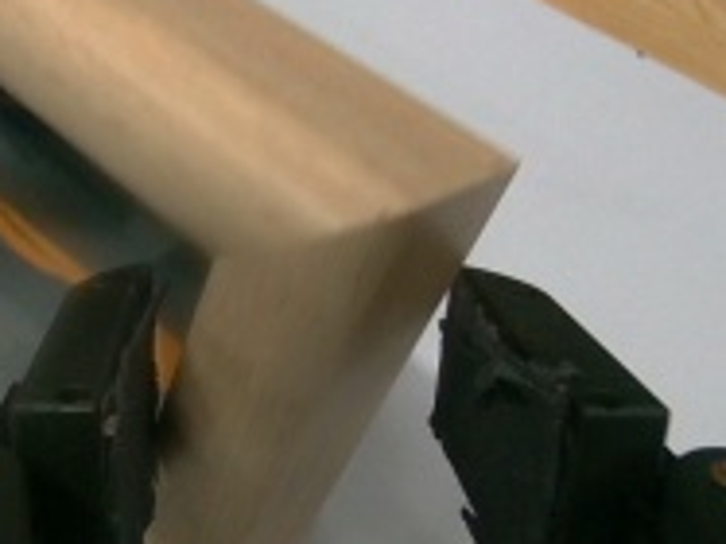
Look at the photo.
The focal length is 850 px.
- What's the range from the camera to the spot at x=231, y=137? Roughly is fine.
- The distance between the lens and the spot at x=231, y=137 is 7 centimetres.
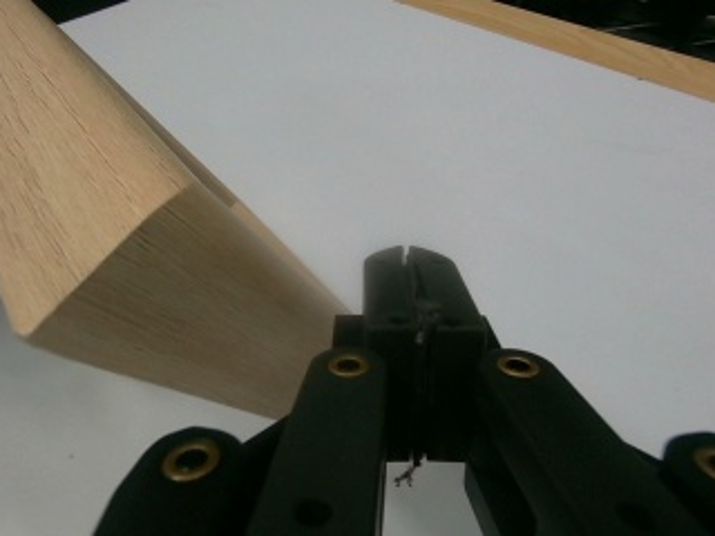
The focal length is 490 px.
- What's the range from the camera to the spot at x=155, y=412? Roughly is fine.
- The distance between the lens and the spot at x=155, y=412 is 17 centimetres.
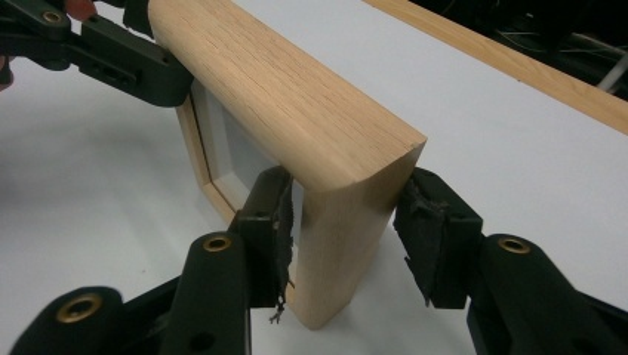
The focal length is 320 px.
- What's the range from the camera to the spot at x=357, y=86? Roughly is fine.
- The distance between the lens and the spot at x=357, y=86 is 30 centimetres.
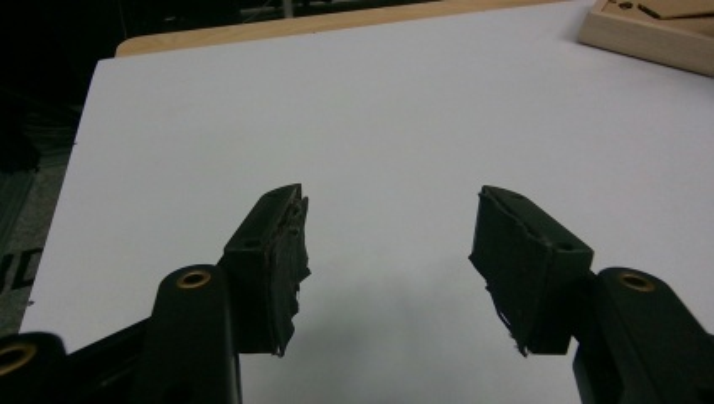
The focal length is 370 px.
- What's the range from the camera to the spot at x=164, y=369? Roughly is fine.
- The distance between the lens and the spot at x=164, y=369 is 5 centimetres.
